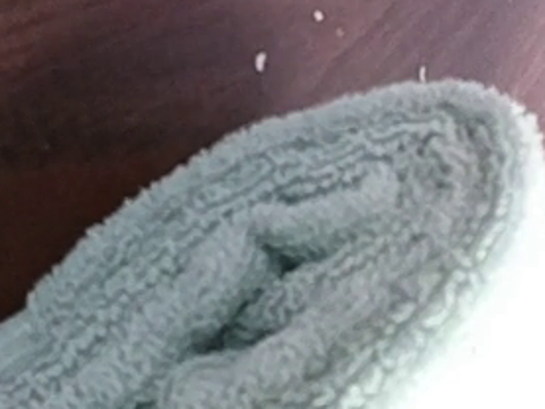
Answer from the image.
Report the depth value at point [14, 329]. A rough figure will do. 3 in
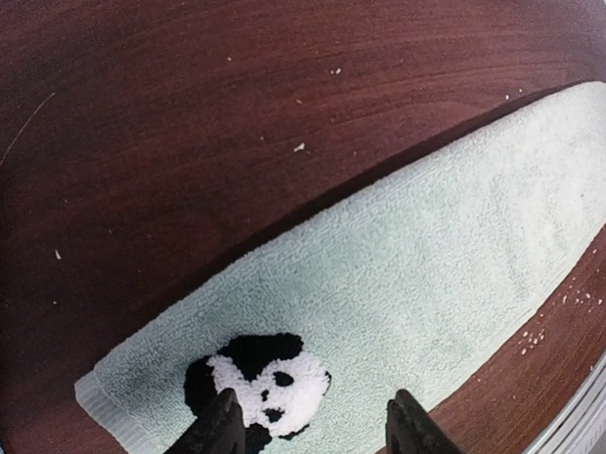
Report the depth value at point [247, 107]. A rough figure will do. 6 in
